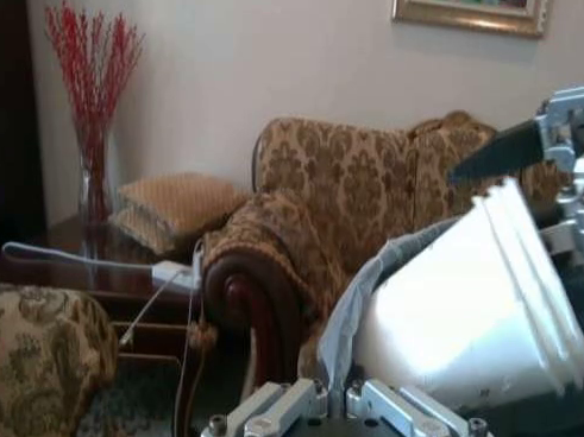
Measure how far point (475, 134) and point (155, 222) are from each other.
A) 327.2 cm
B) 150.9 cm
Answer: B)
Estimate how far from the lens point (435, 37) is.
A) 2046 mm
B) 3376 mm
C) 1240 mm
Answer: A)
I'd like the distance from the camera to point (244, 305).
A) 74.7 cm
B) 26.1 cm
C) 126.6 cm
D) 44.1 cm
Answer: C)
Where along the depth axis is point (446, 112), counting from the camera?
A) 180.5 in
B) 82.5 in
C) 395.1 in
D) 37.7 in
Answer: B)
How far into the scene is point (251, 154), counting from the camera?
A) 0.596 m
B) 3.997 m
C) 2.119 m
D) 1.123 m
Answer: C)
